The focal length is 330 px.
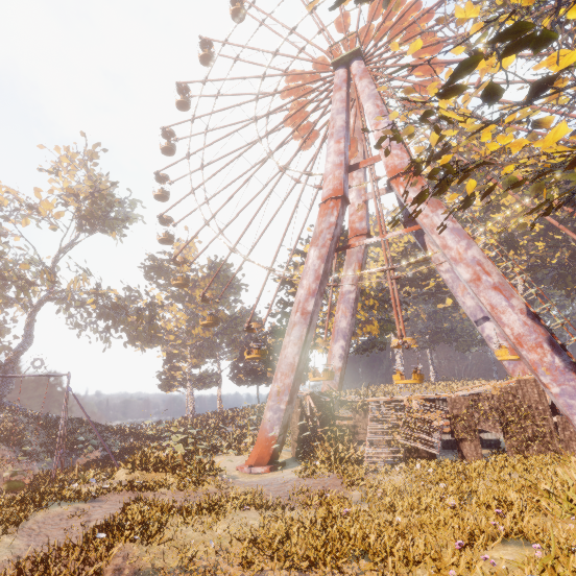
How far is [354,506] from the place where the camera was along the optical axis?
1088 centimetres

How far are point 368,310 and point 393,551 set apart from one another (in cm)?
2787

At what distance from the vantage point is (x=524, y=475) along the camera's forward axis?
11845 mm

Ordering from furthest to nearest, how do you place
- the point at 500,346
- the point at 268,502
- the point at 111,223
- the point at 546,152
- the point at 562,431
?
the point at 111,223 > the point at 500,346 > the point at 562,431 > the point at 268,502 > the point at 546,152

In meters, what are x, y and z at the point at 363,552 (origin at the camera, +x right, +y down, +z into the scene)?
(1.88, 6.62, 8.12)

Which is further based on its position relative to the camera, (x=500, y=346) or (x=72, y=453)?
(x=72, y=453)

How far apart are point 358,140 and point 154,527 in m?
28.1

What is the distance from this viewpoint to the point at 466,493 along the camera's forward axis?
10.9m

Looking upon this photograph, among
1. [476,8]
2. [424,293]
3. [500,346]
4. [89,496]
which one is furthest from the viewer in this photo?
[424,293]

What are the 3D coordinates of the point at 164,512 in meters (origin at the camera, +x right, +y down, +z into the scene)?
(-3.91, 7.10, 10.04)

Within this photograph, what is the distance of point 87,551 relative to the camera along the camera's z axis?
24.6 ft

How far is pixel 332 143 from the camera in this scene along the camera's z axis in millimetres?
23097

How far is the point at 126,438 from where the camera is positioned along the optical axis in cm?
3253

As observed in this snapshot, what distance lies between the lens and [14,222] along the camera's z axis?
34817mm

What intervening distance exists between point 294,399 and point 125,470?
10.1 m

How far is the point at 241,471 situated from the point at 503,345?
15.3 meters

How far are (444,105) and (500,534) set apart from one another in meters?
9.47

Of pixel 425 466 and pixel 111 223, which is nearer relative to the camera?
pixel 425 466

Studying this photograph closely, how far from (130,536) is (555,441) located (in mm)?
16935

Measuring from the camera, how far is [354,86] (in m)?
26.0

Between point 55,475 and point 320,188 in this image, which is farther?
point 320,188

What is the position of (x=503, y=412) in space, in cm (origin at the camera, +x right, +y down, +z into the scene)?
(1003, 586, 1577)

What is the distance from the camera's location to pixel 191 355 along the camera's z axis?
55.8 m
